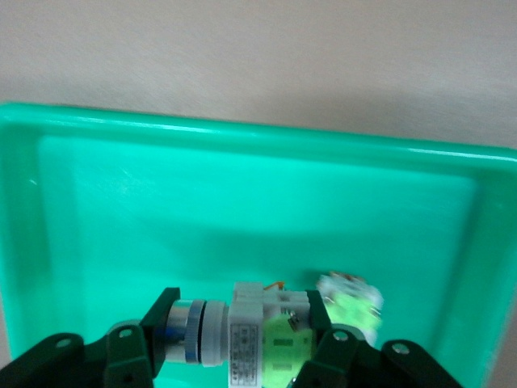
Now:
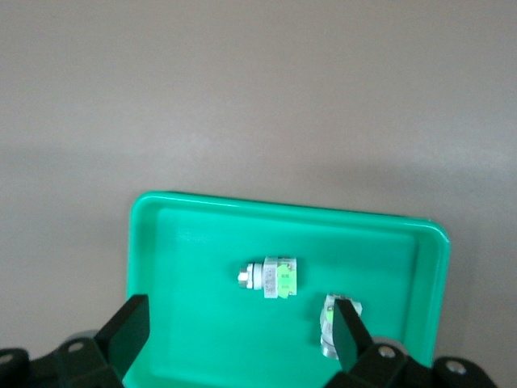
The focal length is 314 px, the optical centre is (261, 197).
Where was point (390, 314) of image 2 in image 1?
[422, 304]
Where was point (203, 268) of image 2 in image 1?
[125, 236]
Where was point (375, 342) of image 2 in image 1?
on the gripper
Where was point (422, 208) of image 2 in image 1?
[497, 133]
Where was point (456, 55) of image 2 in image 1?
out of view
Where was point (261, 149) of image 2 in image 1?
[208, 20]
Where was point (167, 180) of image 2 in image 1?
[45, 85]
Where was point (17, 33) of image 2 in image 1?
out of view
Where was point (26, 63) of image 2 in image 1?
out of view
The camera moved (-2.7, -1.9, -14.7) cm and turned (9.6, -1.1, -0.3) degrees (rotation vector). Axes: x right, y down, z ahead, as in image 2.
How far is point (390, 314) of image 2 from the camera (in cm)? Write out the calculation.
Match in image 1: (422, 304)
Lens distortion: small
Corrected for the turn = (422, 304) rotated by (-9.6, 1.1, 0.3) degrees = (442, 369)
Parallax in y = 369 − 314 = 55 px
Pixels from centre = 369 − 197 = 172 px
Depth = (focal length × move down − pixels from centre × move ahead) ÷ parallax = (314 × (-1.9) − 172 × (-14.7)) ÷ 55 = (-596.6 − (-2528.4)) ÷ 55 = 1931.8 ÷ 55 = 35.1 cm
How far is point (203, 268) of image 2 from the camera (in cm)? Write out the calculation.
Match in image 1: (125, 236)
Lens distortion: small
Corrected for the turn = (125, 236) rotated by (-9.6, 1.1, 0.3) degrees = (127, 290)
Parallax in x = 127 − 203 = -76 px
Pixels from centre = 127 − 261 = -134 px
Depth = (focal length × move right − pixels from centre × move ahead) ÷ parallax = (314 × (-2.7) − (-134) × (-14.7)) ÷ (-76) = (-847.8 − 1969.8) ÷ (-76) = -2817.6 ÷ (-76) = 37.1 cm
